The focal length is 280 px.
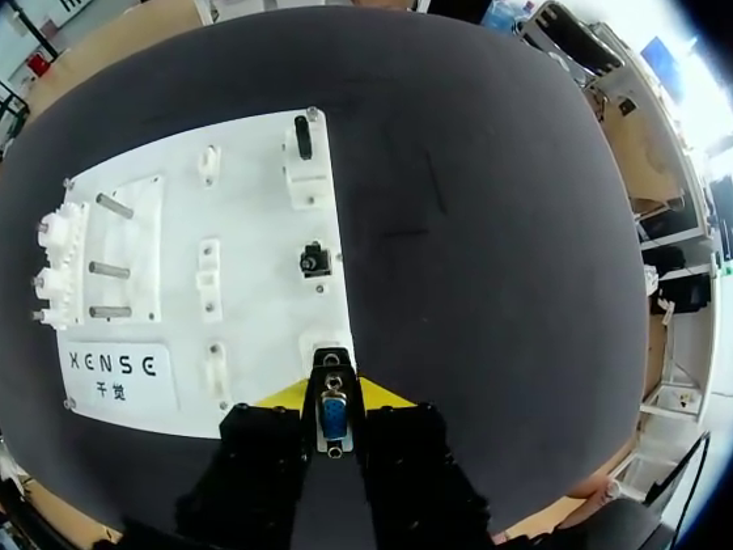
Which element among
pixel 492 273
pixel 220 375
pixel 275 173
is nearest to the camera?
pixel 220 375

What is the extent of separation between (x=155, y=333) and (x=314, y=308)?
0.413 feet

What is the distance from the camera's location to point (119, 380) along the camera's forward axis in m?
0.145

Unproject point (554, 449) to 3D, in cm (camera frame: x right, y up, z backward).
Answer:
(21.3, -18.9, -20.7)

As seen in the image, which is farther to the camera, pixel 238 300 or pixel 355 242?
pixel 355 242

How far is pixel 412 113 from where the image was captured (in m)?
0.222

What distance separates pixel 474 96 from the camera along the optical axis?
23.9cm

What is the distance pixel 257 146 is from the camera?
188 millimetres

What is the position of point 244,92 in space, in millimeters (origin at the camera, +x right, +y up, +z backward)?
(-112, 175, -202)

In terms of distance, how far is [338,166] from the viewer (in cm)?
20.5

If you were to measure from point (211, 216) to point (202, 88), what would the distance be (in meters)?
0.158

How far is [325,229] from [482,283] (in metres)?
0.130

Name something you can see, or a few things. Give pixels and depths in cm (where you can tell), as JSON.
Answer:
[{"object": "white socket", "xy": [317, 342]}, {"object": "plug", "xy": [333, 426], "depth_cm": 9.2}, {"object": "black socket", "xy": [316, 259], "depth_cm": 16.2}, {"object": "white block", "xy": [310, 182], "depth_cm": 17.3}]

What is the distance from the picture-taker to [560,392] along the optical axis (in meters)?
0.214

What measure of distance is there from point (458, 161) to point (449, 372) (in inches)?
6.97

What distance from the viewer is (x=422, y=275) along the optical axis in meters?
0.203

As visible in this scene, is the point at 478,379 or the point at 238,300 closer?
the point at 238,300

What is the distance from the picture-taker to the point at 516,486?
196mm
